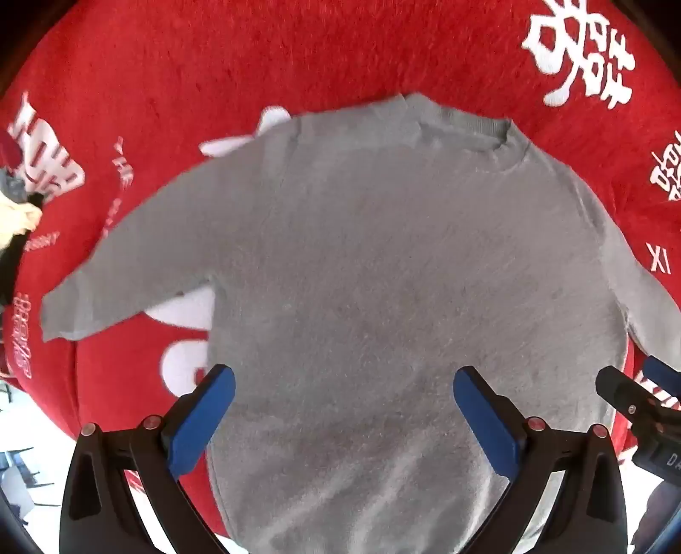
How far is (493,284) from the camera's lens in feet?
0.68

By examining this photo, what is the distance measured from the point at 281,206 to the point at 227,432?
0.691 ft

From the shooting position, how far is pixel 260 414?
19.4 cm

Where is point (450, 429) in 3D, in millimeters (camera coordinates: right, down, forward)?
(93, 120, 188)

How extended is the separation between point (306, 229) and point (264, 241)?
0.04m

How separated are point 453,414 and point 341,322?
12.5 centimetres

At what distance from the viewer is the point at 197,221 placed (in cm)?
23.4

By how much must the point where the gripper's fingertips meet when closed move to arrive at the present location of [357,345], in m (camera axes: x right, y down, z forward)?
(0.012, 0.008, 0.069)

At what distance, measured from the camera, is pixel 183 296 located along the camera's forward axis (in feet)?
0.71

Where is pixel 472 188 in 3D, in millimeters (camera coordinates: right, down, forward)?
(129, -100, 223)

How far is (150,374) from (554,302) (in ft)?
1.35

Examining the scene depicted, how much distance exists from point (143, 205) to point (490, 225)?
39.3 cm

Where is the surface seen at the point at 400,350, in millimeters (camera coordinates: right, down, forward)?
(46, 48, 198)

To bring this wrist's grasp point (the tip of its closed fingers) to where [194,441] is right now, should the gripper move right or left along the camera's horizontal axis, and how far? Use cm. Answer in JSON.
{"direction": "left", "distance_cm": 4.8}

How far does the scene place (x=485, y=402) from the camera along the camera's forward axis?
0.07 meters

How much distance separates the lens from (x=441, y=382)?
0.19 metres

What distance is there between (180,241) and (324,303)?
168 mm

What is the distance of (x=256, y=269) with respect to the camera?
8.66 inches

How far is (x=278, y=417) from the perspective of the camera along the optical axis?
0.19 m

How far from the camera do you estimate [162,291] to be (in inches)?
8.64

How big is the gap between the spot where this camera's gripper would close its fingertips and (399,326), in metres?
0.09

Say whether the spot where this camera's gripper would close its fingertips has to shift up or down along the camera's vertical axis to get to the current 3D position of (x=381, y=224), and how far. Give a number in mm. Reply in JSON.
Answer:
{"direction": "up", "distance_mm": 91}
